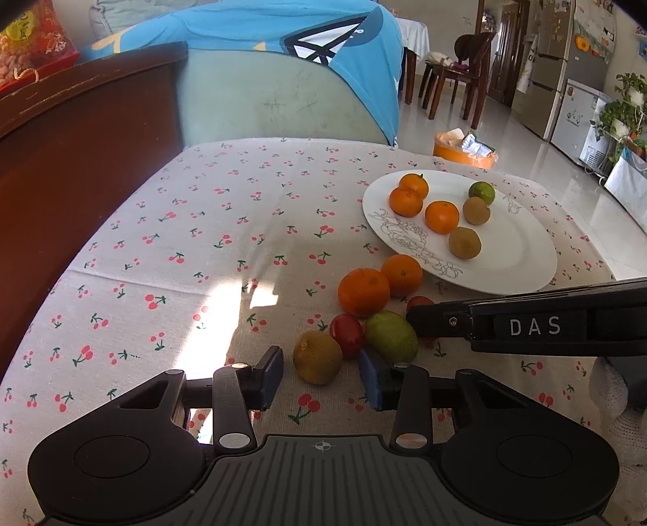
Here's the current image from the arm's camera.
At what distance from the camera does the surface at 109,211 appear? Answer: ~266 mm
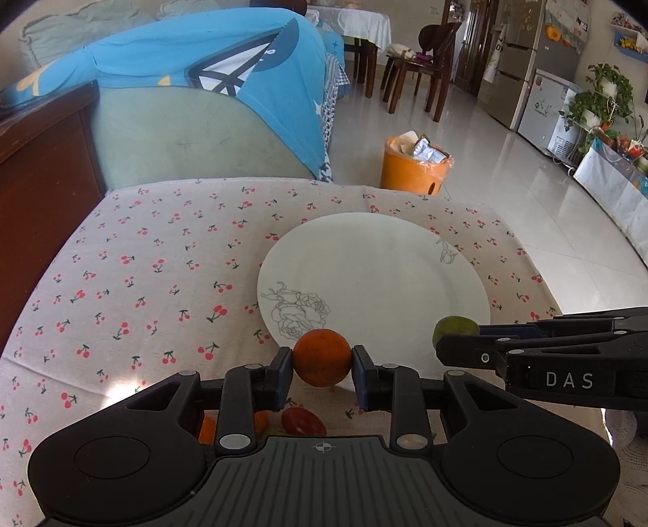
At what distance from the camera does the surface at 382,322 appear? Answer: ~242 mm
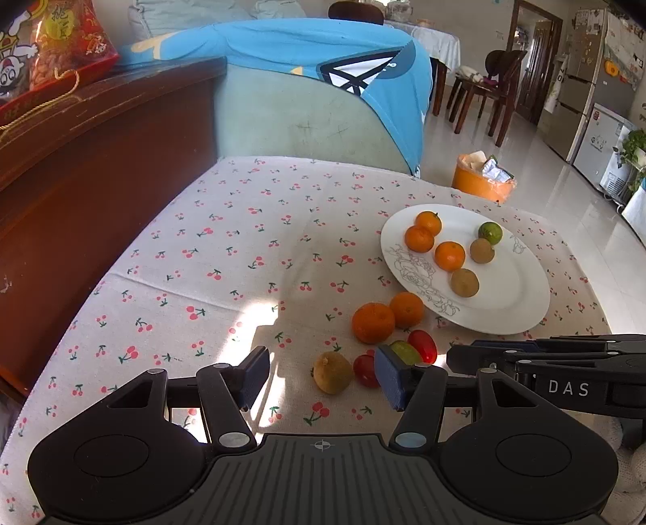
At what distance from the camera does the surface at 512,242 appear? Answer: ~332 mm
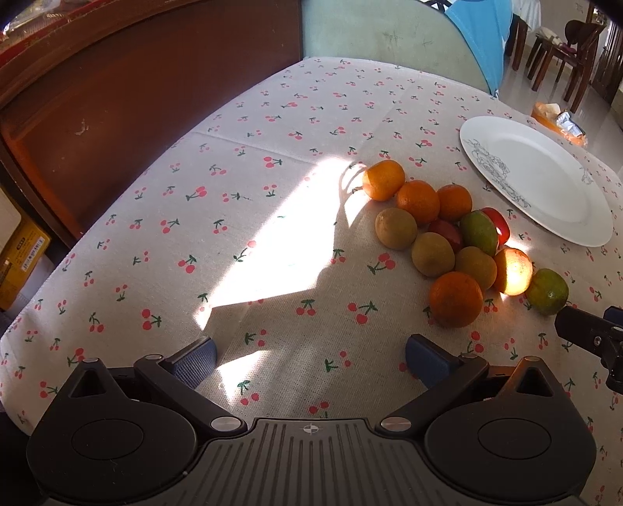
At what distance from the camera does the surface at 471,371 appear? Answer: ~80 mm
